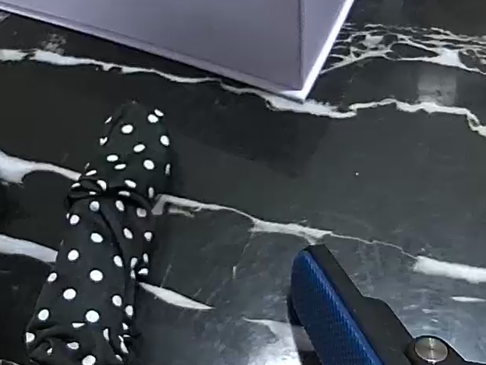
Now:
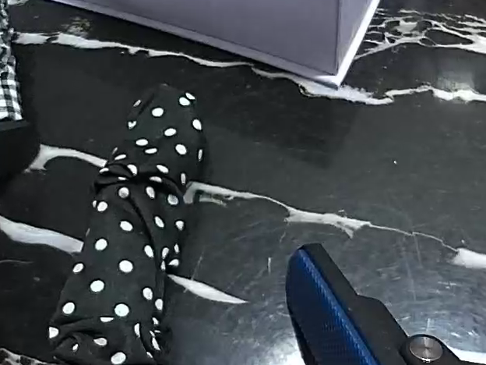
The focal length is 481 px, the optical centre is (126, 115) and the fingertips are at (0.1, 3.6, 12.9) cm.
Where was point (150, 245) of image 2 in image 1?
[119, 256]
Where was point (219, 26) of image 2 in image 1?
[188, 44]
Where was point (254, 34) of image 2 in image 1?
[222, 52]
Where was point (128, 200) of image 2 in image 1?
[99, 213]
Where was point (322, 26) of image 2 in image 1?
[285, 44]
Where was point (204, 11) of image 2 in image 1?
[174, 29]
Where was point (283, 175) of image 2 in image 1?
[248, 187]
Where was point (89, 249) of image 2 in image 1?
[63, 260]
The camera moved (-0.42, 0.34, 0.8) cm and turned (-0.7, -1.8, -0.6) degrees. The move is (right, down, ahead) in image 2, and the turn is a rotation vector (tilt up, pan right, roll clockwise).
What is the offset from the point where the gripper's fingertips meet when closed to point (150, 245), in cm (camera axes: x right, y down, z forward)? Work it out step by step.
Match in image 1: (119, 256)
Lens distortion: small
With the camera's turn undone = (119, 256) rotated by (0.7, 1.8, 0.6) degrees = (133, 250)
Disparity in x = 133 − 150 = -17 px
Pixels from centre = 133 − 126 = 7 px
Depth = (focal length × move right − pixels from centre × move ahead) ÷ disparity = (481 × (-0.42) − 7 × 0.8) ÷ (-17) = (-202.02 − 5.6) ÷ (-17) = -207.62 ÷ (-17) = 12.2 cm
Right of the camera = (x − centre x) × depth ÷ focal length = (150 − 126) × 12.2 ÷ 481 = 0.6 cm
Down from the camera = (y − centre y) × depth ÷ focal length = (245 − 115) × 12.2 ÷ 481 = 3.3 cm
From the fingertips = (right, down, depth) − fingertips = (0.6, 3.3, 12.2) − (0.1, 3.6, 12.9) = (0.5, -0.3, -0.7) cm
If I closed now, would that point be between the fingertips? yes
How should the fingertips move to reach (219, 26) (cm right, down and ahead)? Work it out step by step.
Match in image 1: (188, 44)
Lens distortion: small
With the camera's turn undone = (188, 44) rotated by (0.7, 1.8, 0.6) degrees = (204, 38)
Disparity in x = 204 − 219 = -15 px
Pixels from centre = 204 − 126 = 78 px
Depth = (focal length × move right − pixels from centre × move ahead) ÷ disparity = (481 × (-0.42) − 78 × 0.8) ÷ (-15) = (-202.02 − 62.4) ÷ (-15) = -264.42 ÷ (-15) = 17.6 cm
Right of the camera = (x − centre x) × depth ÷ focal length = (219 − 126) × 17.6 ÷ 481 = 3.4 cm
Down from the camera = (y − centre y) × depth ÷ focal length = (26 − 115) × 17.6 ÷ 481 = -3.3 cm
From the fingertips = (right, down, depth) − fingertips = (3.4, -3.3, 17.6) − (0.1, 3.6, 12.9) = (3.3, -6.9, 4.7) cm
If I closed now, would that point be between the fingertips? no
